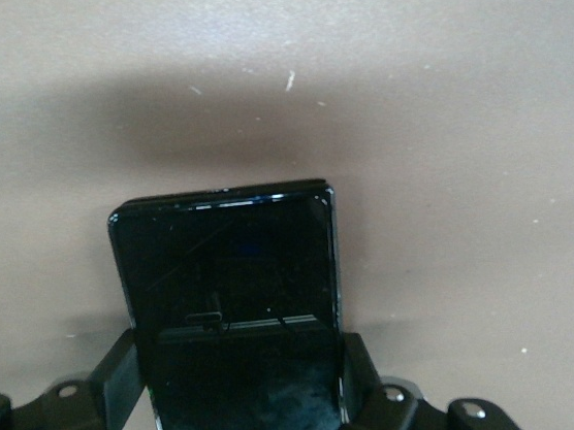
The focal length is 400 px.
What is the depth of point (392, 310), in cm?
14.6
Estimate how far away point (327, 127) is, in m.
0.125
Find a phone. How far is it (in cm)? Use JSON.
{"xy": [227, 271], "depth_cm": 12.7}
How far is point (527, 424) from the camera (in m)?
0.165
